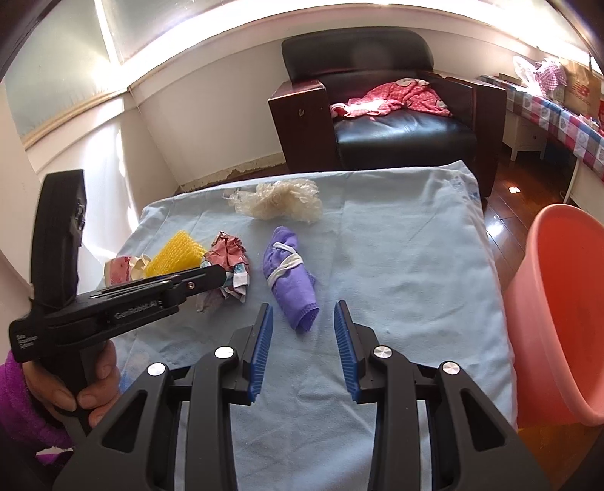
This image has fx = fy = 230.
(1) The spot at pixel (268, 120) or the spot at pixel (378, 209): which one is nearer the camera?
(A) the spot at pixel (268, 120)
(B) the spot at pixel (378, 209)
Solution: (B) the spot at pixel (378, 209)
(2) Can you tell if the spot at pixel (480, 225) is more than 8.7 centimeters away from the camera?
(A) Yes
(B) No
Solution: (A) Yes
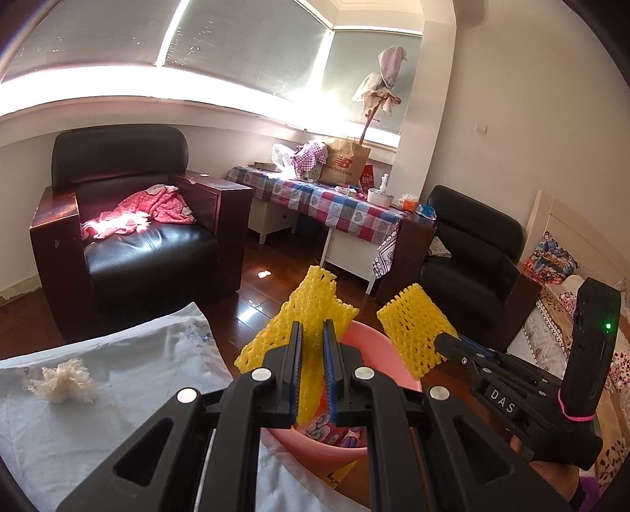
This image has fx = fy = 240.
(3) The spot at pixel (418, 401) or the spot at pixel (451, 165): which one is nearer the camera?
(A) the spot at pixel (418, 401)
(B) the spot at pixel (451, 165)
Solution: (A) the spot at pixel (418, 401)
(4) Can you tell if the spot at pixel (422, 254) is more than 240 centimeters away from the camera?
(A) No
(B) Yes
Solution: (A) No
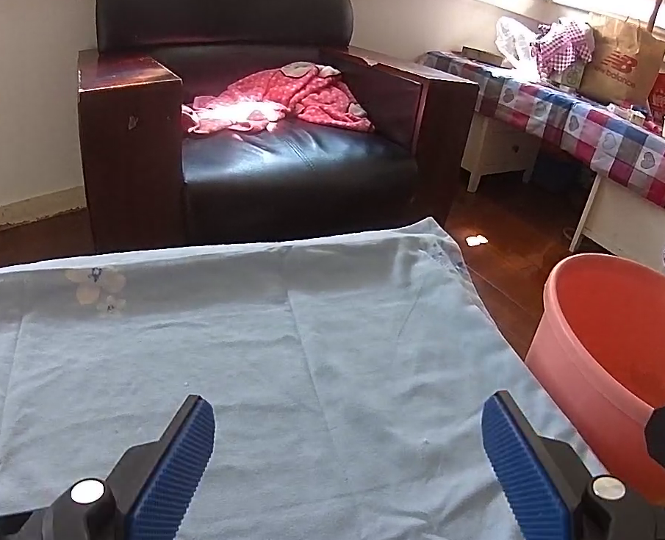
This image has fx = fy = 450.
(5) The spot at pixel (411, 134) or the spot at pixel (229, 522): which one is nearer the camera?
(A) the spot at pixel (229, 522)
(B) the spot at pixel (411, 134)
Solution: (A) the spot at pixel (229, 522)
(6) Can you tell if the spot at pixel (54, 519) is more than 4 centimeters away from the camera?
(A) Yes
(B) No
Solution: (A) Yes
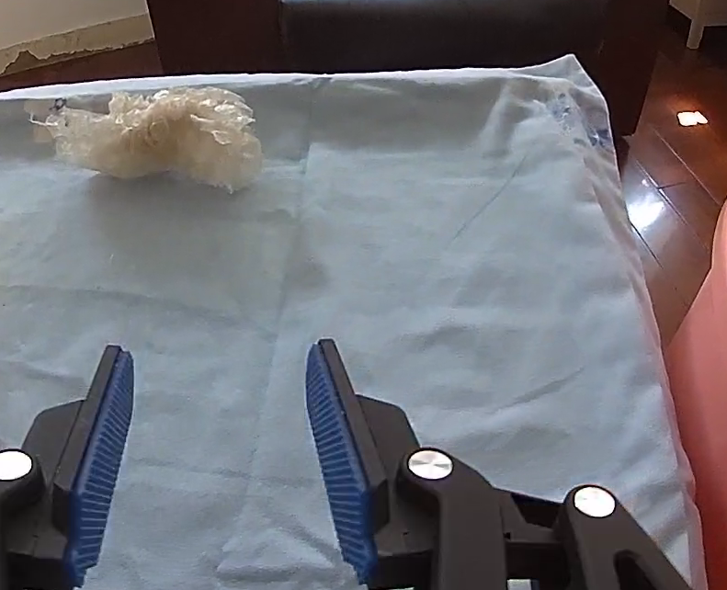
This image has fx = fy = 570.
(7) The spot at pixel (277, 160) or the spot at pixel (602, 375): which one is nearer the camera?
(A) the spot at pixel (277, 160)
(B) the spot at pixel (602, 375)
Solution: (B) the spot at pixel (602, 375)
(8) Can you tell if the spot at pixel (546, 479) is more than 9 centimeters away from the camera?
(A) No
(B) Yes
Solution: (B) Yes
